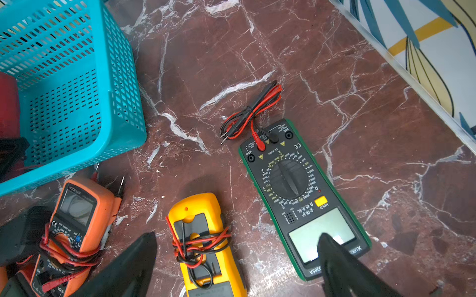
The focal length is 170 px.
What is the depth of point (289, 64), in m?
0.255
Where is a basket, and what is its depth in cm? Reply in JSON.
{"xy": [67, 57], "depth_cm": 32.1}
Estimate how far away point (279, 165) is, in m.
0.210
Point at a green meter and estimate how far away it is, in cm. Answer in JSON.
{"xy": [308, 209], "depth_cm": 19.7}
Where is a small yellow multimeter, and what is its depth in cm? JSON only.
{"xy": [210, 270], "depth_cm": 20.1}
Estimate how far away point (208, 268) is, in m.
0.201
